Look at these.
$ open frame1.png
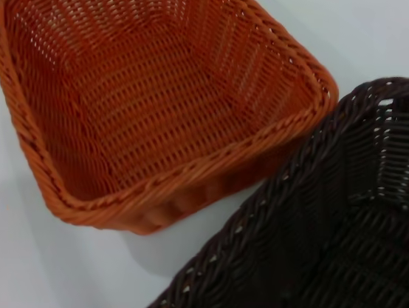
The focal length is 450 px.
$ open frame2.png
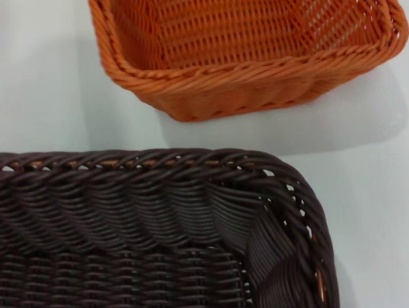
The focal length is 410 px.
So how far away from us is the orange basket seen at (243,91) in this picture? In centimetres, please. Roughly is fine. 28
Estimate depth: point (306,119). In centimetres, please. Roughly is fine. 34
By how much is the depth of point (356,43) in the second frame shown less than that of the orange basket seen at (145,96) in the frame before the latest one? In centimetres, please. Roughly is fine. 12
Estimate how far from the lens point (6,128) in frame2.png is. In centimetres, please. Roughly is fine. 34
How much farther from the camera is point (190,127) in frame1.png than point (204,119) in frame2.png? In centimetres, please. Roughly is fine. 6
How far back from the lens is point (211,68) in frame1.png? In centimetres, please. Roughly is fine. 43
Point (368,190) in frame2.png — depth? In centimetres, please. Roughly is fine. 31
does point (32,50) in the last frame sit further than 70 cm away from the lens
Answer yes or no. No.
